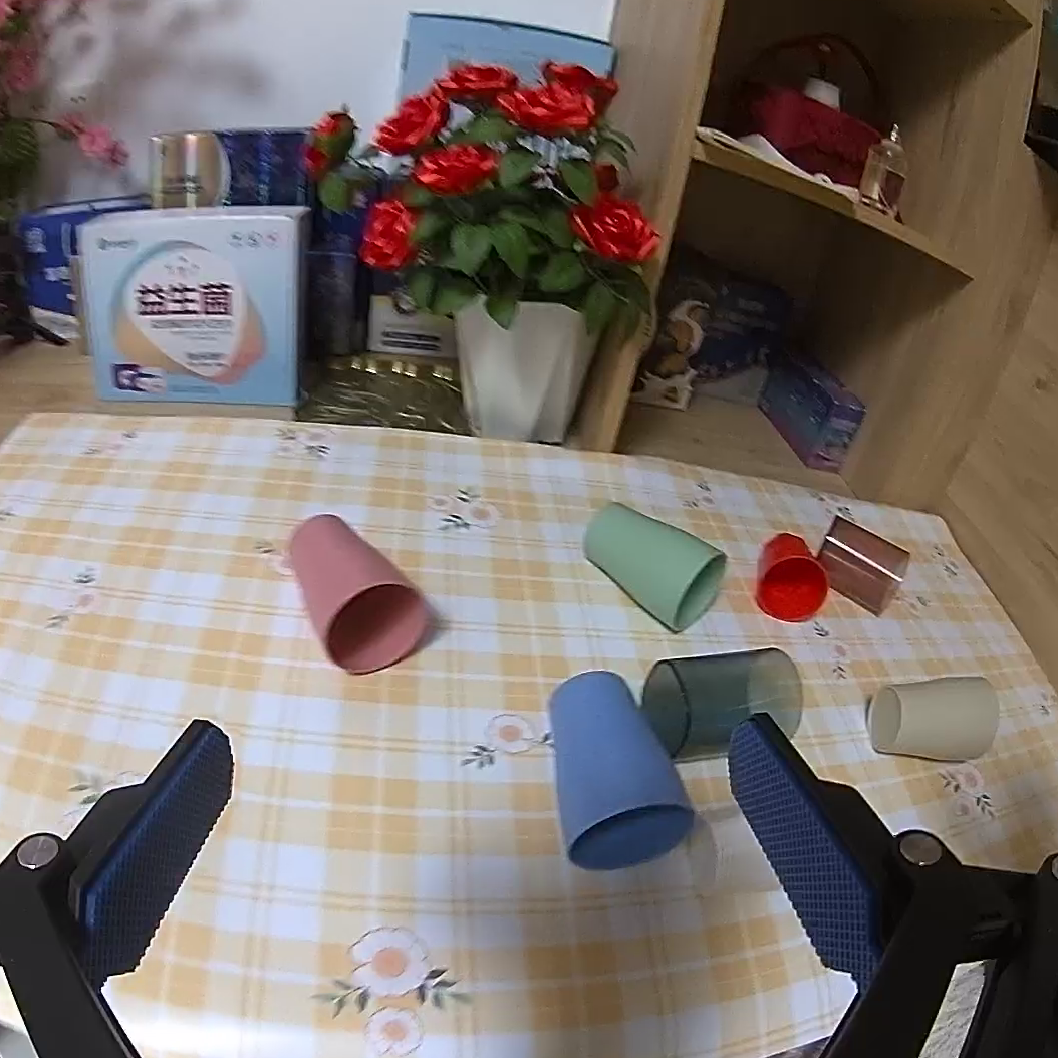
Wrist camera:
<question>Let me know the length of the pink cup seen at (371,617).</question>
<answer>At its longest, the pink cup seen at (371,617) measures roughly 12 cm.</answer>
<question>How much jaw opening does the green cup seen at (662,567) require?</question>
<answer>In reality, the green cup seen at (662,567) is 6 cm wide.</answer>
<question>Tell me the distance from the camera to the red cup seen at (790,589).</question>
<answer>The estimated depth of the red cup seen at (790,589) from the camera is 50 cm.</answer>
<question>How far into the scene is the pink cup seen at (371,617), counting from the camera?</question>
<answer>Seen from the camera, the pink cup seen at (371,617) lies at a depth of 42 cm.</answer>
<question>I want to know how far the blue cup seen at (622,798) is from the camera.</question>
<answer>The estimated depth of the blue cup seen at (622,798) from the camera is 28 cm.</answer>
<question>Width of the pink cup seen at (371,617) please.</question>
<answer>The real-world width of the pink cup seen at (371,617) is close to 6 cm.</answer>
